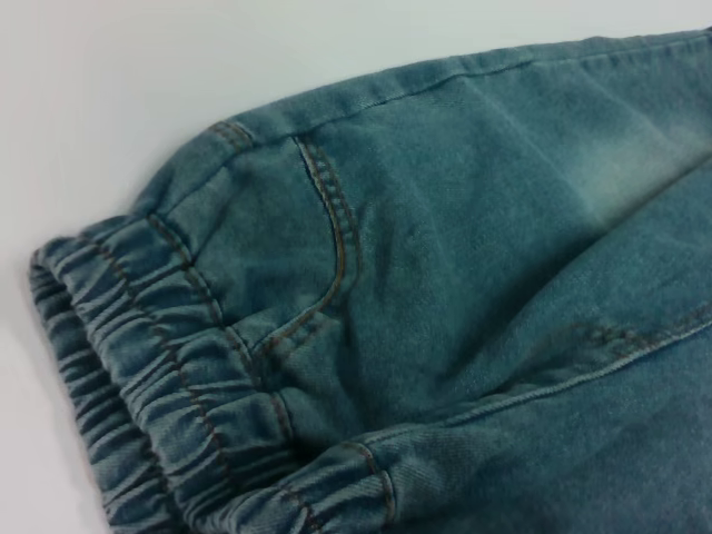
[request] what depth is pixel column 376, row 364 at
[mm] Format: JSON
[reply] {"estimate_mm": 249}
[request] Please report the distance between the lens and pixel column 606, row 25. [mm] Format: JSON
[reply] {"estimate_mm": 453}
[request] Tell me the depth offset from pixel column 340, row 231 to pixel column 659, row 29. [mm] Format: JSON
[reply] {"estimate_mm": 198}
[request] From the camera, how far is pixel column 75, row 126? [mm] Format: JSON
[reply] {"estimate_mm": 262}
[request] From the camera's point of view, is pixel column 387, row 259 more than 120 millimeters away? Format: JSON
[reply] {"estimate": true}
